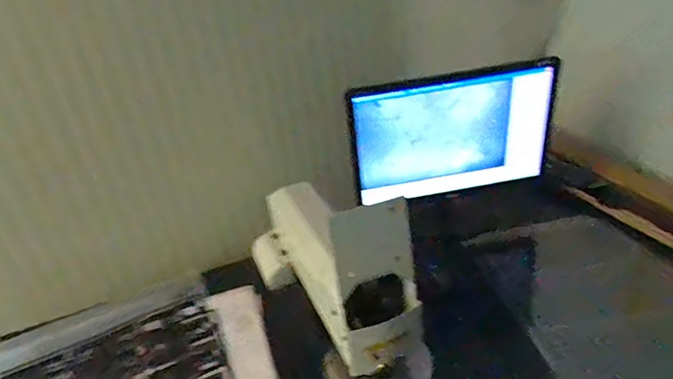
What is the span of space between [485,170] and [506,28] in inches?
17.86

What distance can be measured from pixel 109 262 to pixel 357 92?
2.439 feet

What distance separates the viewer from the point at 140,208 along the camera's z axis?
1.141 meters

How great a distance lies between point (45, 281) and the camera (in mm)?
1102

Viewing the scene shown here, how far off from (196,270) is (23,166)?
45.0 cm

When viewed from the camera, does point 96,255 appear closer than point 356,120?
No

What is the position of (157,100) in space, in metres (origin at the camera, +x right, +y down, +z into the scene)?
(-0.437, -0.217, 1.127)

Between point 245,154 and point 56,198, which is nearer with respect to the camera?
point 56,198

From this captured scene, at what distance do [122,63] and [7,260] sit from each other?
523 millimetres

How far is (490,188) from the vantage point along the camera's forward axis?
1078 mm

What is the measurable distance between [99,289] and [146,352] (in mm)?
389

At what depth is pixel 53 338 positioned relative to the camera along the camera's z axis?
0.984m

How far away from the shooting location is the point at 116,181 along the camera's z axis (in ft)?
3.629

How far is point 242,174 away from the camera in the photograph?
1.248 m

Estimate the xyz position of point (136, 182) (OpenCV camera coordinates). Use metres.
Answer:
(-0.492, -0.018, 1.133)

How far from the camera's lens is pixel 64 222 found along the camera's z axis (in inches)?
42.47

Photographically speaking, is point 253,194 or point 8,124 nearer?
point 8,124

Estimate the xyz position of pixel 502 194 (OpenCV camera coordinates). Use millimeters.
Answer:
(399, 13, 1092)

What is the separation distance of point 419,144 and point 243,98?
48.9cm

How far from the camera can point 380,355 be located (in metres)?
0.682

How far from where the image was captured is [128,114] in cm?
109.4
